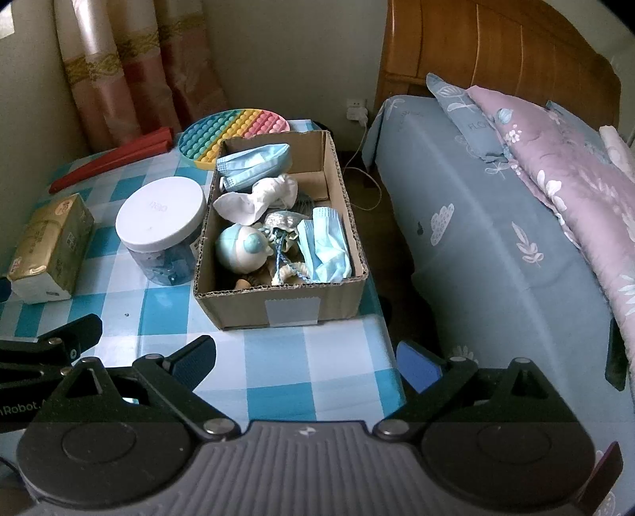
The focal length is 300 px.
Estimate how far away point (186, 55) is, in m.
0.630
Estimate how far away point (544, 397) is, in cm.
6.5
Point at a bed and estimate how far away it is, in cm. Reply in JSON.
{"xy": [496, 238], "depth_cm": 50.3}
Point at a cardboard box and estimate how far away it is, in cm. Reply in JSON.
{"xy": [277, 306], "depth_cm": 23.0}
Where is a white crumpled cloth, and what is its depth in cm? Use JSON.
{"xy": [257, 197], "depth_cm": 28.9}
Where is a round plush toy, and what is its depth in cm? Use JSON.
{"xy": [239, 248], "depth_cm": 25.4}
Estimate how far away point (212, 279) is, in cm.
25.2
